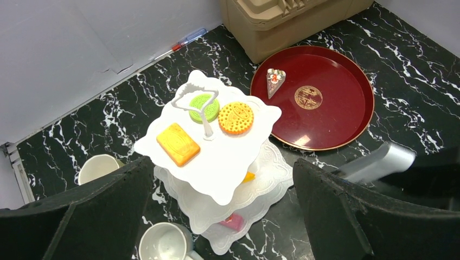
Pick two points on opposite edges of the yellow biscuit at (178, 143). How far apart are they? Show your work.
Physical size ≈ 3.8 cm
Endpoints: (166, 154), (189, 135)
Apparent size = sqrt((189 - 166)^2 + (154 - 135)^2) = 30 px
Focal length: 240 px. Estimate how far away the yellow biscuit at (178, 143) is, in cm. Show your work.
Depth = focal length * physical size / apparent size = 240 * 3.8 / 30 = 30.4 cm
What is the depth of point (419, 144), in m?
0.54
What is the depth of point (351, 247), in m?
0.08
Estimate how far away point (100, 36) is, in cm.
57.8
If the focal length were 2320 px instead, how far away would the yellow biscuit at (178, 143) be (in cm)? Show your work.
Depth = focal length * physical size / apparent size = 2320 * 3.8 / 30 = 293.9 cm
